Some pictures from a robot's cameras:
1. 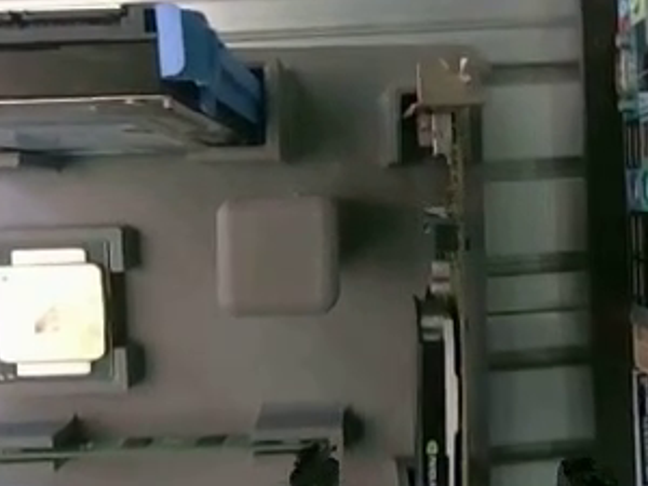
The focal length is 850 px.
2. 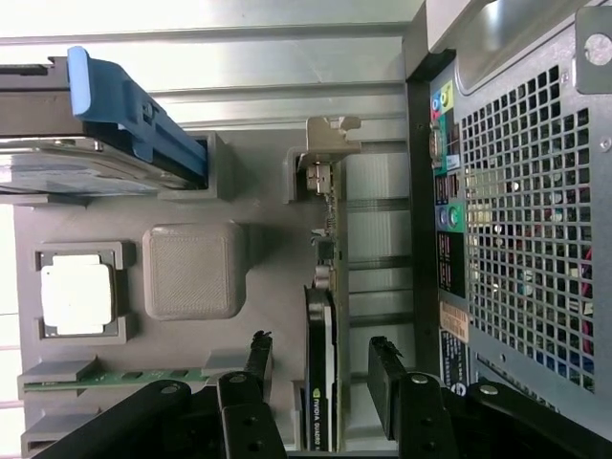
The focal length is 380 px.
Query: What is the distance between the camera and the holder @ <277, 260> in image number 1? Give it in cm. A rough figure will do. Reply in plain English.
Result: The camera sees the holder @ <277, 260> in image number 1 at a depth of 21 centimetres.
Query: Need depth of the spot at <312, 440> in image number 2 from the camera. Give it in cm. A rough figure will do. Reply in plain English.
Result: Looking through the camera, the spot at <312, 440> in image number 2 is about 18 centimetres away.
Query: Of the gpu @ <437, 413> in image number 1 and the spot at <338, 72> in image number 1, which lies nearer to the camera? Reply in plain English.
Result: Between the gpu @ <437, 413> in image number 1 and the spot at <338, 72> in image number 1, the one more in the foreground is the gpu @ <437, 413> in image number 1.
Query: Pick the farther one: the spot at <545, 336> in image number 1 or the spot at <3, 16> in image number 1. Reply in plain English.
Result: Of the pair the spot at <545, 336> in image number 1 and the spot at <3, 16> in image number 1, the one farther out is the spot at <545, 336> in image number 1.
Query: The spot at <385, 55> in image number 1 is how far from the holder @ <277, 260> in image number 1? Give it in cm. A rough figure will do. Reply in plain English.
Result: The Euclidean distance from the holder @ <277, 260> in image number 1 to the spot at <385, 55> in image number 1 measures 16 centimetres.
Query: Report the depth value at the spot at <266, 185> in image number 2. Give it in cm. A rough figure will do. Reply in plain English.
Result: The z-distance from the camera to the spot at <266, 185> in image number 2 is 25 centimetres.
